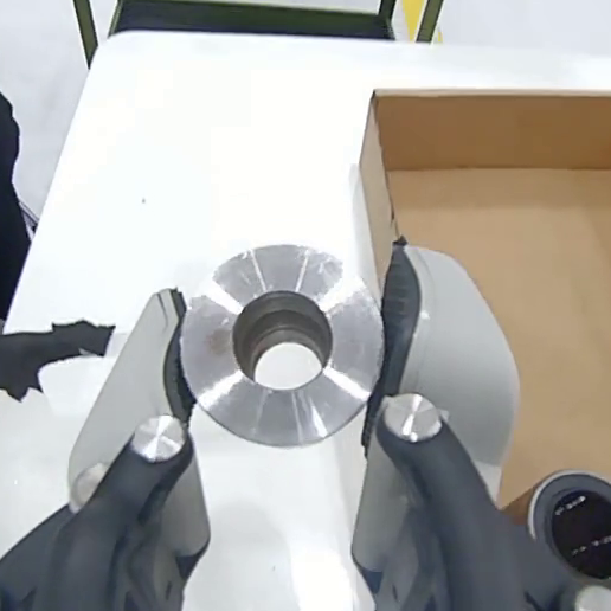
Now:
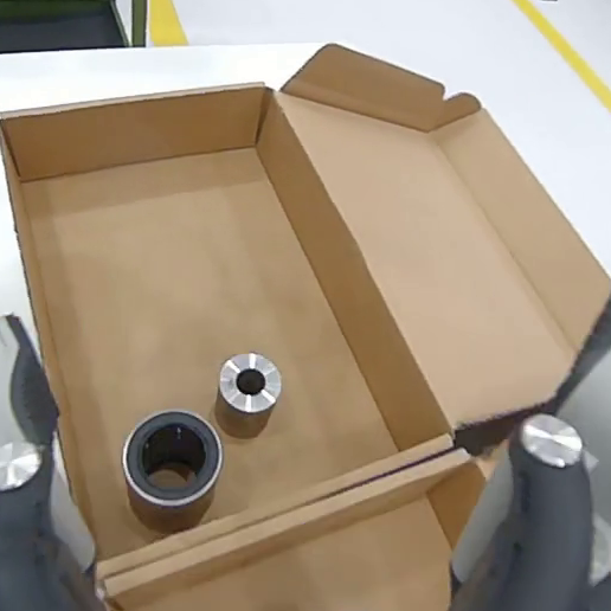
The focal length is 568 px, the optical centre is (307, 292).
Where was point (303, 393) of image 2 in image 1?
out of view
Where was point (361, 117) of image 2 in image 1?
out of view
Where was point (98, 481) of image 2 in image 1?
hidden
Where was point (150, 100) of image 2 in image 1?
[538, 95]
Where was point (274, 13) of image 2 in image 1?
[544, 45]
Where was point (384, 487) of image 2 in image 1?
out of view
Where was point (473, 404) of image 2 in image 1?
out of view
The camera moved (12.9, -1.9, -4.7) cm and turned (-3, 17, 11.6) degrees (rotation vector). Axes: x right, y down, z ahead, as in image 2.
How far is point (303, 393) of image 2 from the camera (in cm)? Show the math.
In image 1: out of view, so can't triangulate
Depth ≈ 39.5 cm
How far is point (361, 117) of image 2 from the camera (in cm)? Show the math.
In image 1: out of view, so can't triangulate
Depth ≈ 51.0 cm
